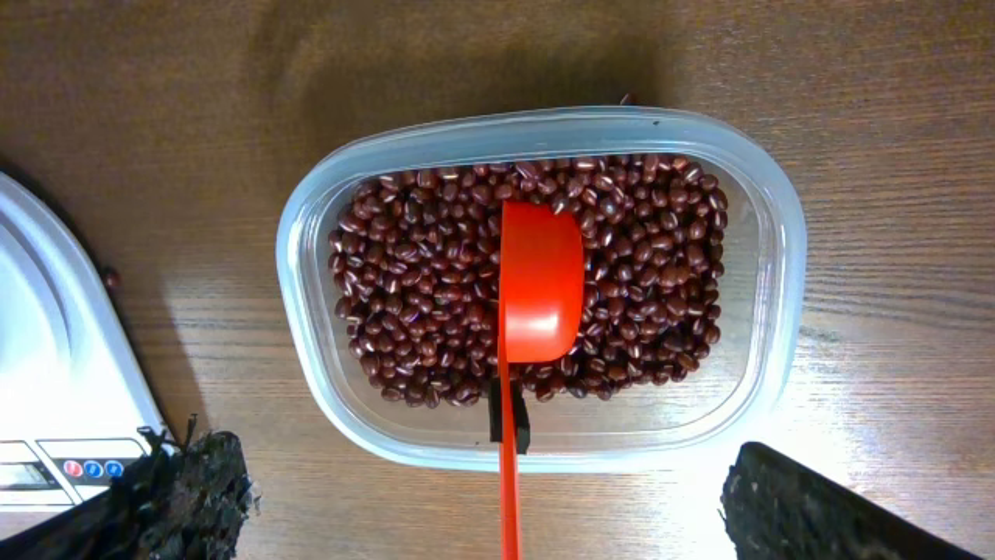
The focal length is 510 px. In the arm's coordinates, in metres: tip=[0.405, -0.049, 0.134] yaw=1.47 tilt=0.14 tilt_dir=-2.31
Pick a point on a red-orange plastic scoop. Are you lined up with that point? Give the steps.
Red-orange plastic scoop: at (540, 301)
Going straight down, the gripper lands at: (519, 307)
Error right in the picture: about 0.006 m
Error up in the picture: about 0.002 m
Picture right, in the arm's axes = (cos(yaw), sin(yaw)) = (cos(1.47), sin(1.47)) = (0.101, 0.995)
Picture up, in the arm's axes = (-sin(yaw), cos(yaw)) = (-0.995, 0.101)
Move = error right * picture right + error up * picture up = 0.006 * (0.101, 0.995) + 0.002 * (-0.995, 0.101) = (-0.001, 0.006) m
New position = tip + move = (0.405, -0.049) + (-0.001, 0.006) = (0.404, -0.043) m
Distance to move = sqrt((-0.001)^2 + 0.006^2) = 0.006 m
Lined up (within 0.02 m)? 0.006 < 0.02, so yes
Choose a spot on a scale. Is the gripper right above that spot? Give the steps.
Scale: at (78, 405)
Going straight down, the gripper lands at: (519, 307)
Error right in the picture: about -0.237 m
Error up in the picture: about -0.091 m
Picture right, in the arm's axes = (cos(yaw), sin(yaw)) = (cos(1.47), sin(1.47)) = (0.101, 0.995)
Picture up, in the arm's axes = (-sin(yaw), cos(yaw)) = (-0.995, 0.101)
Move = error right * picture right + error up * picture up = -0.237 * (0.101, 0.995) + (-0.091) * (-0.995, 0.101) = (0.067, -0.245) m
New position = tip + move = (0.405, -0.049) + (0.067, -0.245) = (0.472, -0.294) m
Distance to move = sqrt(0.067^2 + (-0.245)^2) = 0.254 m
Lined up (within 0.02 m)? 0.254 >= 0.02, so no
